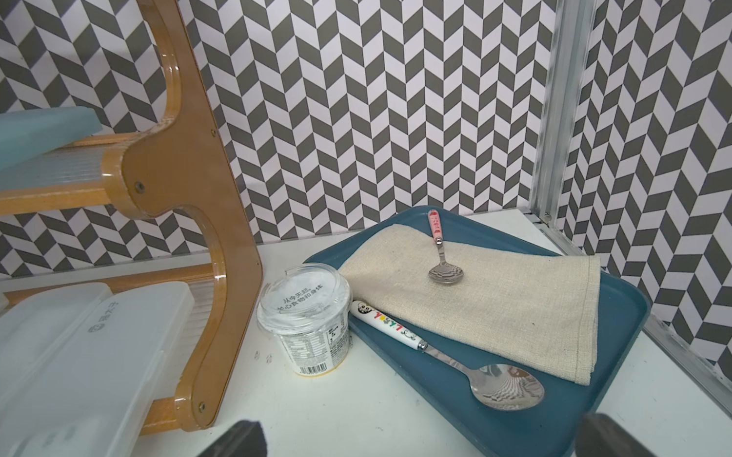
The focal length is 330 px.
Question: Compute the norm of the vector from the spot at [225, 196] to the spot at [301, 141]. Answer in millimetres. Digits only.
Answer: 168

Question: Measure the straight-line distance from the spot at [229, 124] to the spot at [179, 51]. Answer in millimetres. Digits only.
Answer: 163

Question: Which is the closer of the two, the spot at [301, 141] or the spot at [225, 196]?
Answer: spot at [225, 196]

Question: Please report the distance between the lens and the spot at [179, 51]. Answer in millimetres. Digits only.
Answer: 270

